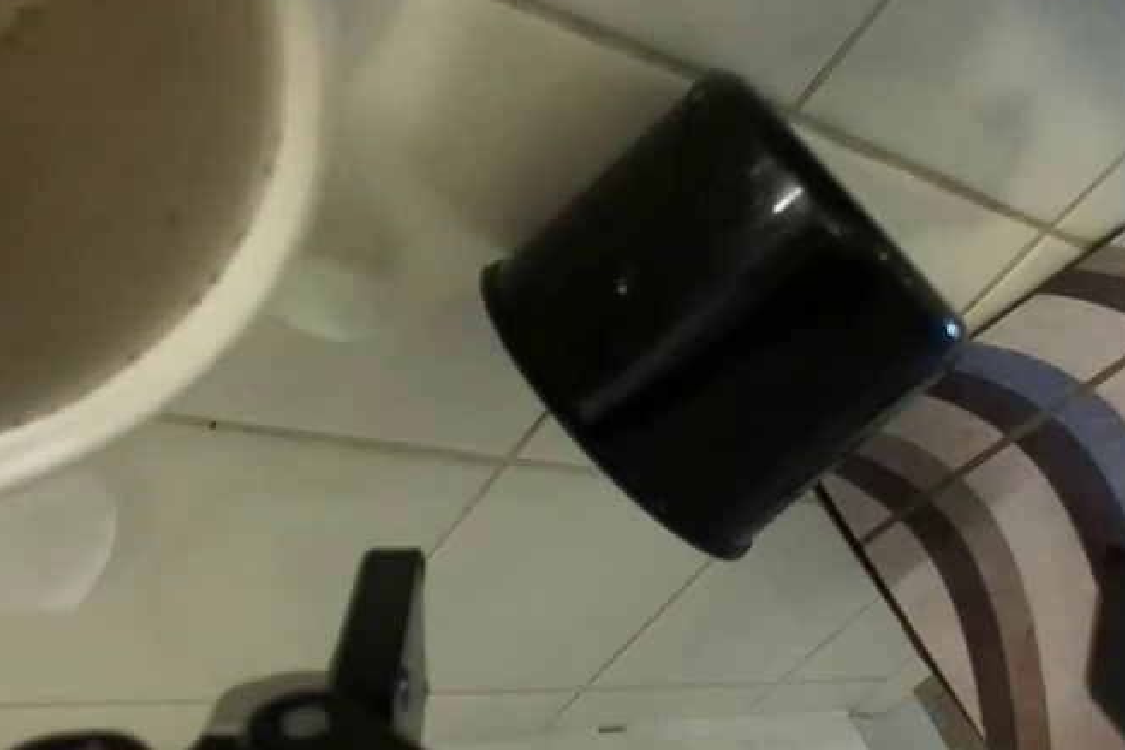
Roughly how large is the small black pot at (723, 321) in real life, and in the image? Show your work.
Real span ≈ 6.7 cm
Edges: (591, 182), (841, 462)
Apparent span = √((841 − 591)² + (462 − 182)²) = 375 px
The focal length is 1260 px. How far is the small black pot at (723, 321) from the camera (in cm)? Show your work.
Distance from the camera = focal length × real span ÷ apparent span = 1260 × 6.7 ÷ 375 = 22.5 cm
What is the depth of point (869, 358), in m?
0.21
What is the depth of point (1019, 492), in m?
0.34
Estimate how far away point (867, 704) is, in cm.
58.6
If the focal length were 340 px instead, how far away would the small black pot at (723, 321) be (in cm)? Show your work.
Distance from the camera = focal length × real span ÷ apparent span = 340 × 6.7 ÷ 375 = 6.1 cm
